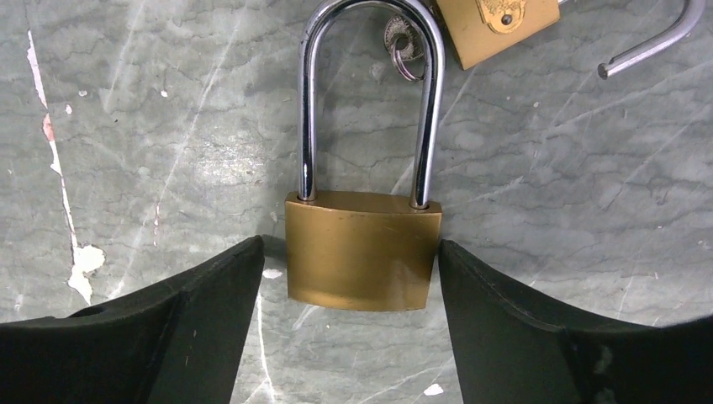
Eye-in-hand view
In image terms, to be aligned with the gripper, the open shackle at x=647, y=46 must travel to the left.
Which way the open shackle at x=647, y=46 moves to reach the larger brass padlock at x=362, y=252, left or right in the image: left.
If the robot picked up the smaller brass padlock at x=496, y=26, it would carry it to the open shackle at x=647, y=46 by moving it to the right in the frame.
Looking at the image, the larger brass padlock at x=362, y=252 is positioned relative to the smaller brass padlock at x=496, y=26 in this vertical direction: down.
Vertical direction in the photo, the open shackle at x=647, y=46 to the larger brass padlock at x=362, y=252: down.
